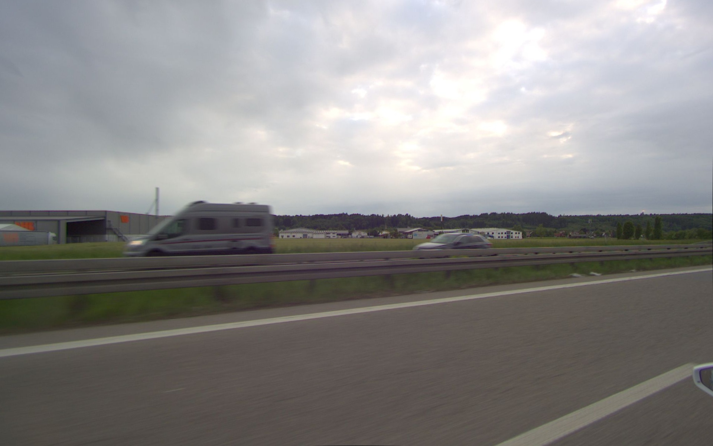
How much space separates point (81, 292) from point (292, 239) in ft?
38.7

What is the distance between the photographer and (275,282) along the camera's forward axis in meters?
7.56

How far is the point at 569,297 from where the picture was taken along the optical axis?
7.99 meters

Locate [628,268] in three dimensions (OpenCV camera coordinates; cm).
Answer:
(1009, 155, 1371)

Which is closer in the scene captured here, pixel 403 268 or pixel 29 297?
pixel 29 297

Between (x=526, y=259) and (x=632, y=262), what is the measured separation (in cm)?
633

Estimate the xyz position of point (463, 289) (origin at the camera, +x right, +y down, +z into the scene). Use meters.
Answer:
(2.47, 1.46, 8.68)

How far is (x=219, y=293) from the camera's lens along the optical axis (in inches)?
277

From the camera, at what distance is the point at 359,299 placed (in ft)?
24.4

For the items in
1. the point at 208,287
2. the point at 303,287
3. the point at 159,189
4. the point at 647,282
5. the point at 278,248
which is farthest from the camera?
the point at 159,189

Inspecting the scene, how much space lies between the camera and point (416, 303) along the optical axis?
7.07 metres

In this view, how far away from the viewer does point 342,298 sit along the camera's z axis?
24.2 feet

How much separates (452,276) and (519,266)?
3.08m

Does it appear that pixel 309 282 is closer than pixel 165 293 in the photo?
No

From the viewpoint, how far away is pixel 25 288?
17.4 ft

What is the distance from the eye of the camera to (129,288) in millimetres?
5907

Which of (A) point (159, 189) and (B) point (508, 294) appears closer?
(B) point (508, 294)

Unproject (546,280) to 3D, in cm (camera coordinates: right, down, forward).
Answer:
(538, 152, 1051)

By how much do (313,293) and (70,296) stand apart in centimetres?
408

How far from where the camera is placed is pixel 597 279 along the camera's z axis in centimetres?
1088

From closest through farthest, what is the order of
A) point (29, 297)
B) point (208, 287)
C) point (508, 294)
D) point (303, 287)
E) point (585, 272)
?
point (29, 297) < point (208, 287) < point (303, 287) < point (508, 294) < point (585, 272)

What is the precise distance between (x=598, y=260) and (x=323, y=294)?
1151 cm

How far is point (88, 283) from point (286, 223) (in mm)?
11561
